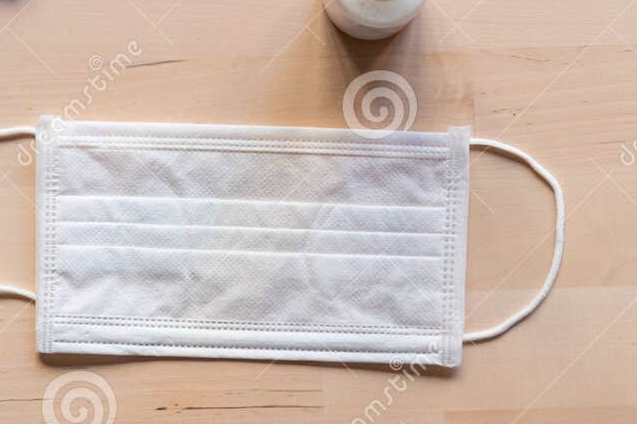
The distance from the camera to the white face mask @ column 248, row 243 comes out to 46.8 cm.
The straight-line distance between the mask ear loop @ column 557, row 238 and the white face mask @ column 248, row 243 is 12.6 cm.
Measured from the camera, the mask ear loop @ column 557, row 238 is 47.0 cm away.
